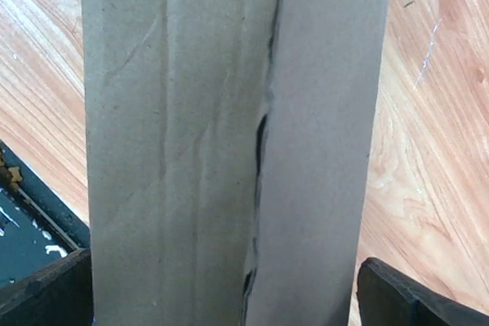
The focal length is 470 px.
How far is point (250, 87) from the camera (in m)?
0.093
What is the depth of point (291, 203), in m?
0.106
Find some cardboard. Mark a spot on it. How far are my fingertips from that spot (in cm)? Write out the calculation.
Where the fingertips would meet: pixel (225, 261), depth ≈ 14.9 cm
Cardboard: pixel (234, 33), depth ≈ 9.1 cm
Ahead = object depth − fingertip depth = 9.1 − 14.9 = -5.8 cm
Right of the fingertips ≈ 0.4 cm
Down from the fingertips ≈ -5.2 cm
Straight-line distance = √(ahead² + right² + down²) = √((-5.8)² + 0.4² + (-5.2)²) = 7.8 cm
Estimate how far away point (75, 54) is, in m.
0.258
